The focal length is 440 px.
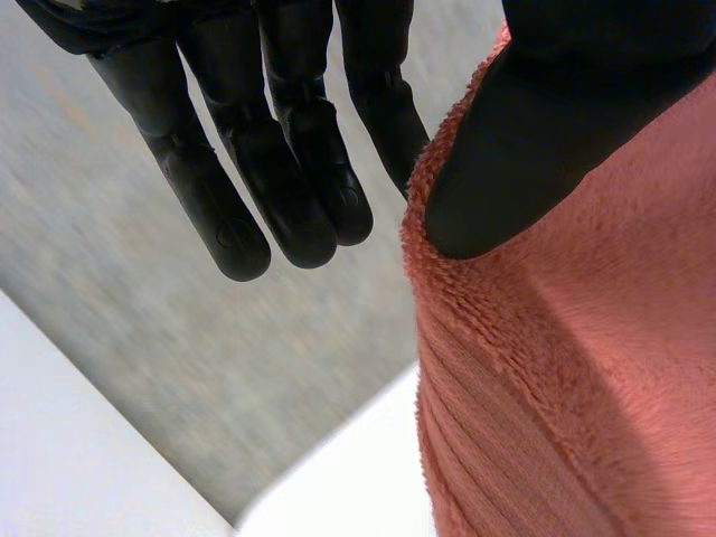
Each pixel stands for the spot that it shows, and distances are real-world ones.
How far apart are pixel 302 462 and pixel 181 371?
0.23m

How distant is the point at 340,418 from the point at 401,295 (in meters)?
0.22

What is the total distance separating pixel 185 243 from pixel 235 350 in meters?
0.17

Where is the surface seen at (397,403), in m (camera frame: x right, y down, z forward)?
(0.056, 0.191, 0.638)

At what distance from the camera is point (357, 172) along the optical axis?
2.191 ft

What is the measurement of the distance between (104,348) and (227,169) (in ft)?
1.00

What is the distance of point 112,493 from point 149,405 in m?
0.16

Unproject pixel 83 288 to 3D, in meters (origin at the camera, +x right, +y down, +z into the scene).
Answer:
(-0.380, 0.022, 0.601)

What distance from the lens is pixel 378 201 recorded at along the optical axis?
67.8 centimetres

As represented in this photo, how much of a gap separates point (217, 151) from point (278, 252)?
167 millimetres

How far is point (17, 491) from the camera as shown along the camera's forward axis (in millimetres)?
388

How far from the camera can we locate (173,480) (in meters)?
0.61

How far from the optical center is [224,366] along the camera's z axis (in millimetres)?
649

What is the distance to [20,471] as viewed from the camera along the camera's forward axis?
408 mm

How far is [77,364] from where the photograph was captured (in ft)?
1.99

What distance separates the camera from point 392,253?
2.261 feet

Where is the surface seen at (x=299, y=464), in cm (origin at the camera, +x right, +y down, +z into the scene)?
(-9.2, 29.7, 67.4)

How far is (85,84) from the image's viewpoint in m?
0.58
